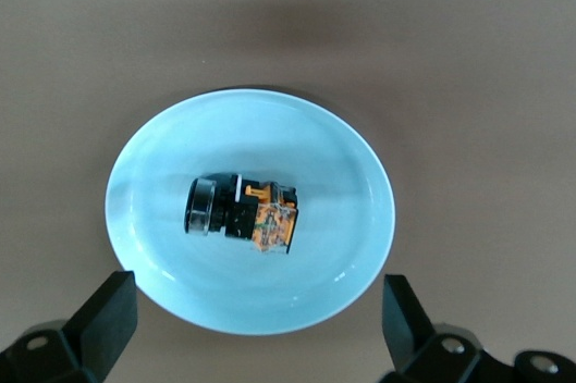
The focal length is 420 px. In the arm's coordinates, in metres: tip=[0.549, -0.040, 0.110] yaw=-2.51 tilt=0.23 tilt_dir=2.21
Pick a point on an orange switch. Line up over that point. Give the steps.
Orange switch: at (242, 213)
Going straight down, the gripper lands at: (272, 160)
Offset right in the picture ≈ -0.018 m
Offset up in the picture ≈ -0.023 m
Picture right, in the arm's axes = (cos(yaw), sin(yaw)) = (cos(-2.51), sin(-2.51)) = (-0.807, -0.590)
Picture up, in the arm's axes = (-sin(yaw), cos(yaw)) = (0.590, -0.807)
Move = offset right × picture right + offset up × picture up = -0.018 × (-0.807, -0.590) + (-0.023) × (0.590, -0.807) = (0.001, 0.029) m
New position = tip + move = (0.549, -0.040) + (0.001, 0.029) = (0.550, -0.011) m
Distance to move = √(0.001² + 0.029²) = 0.029 m
Lined up already (within 0.02 m)? 0.029 ≥ 0.02, so no
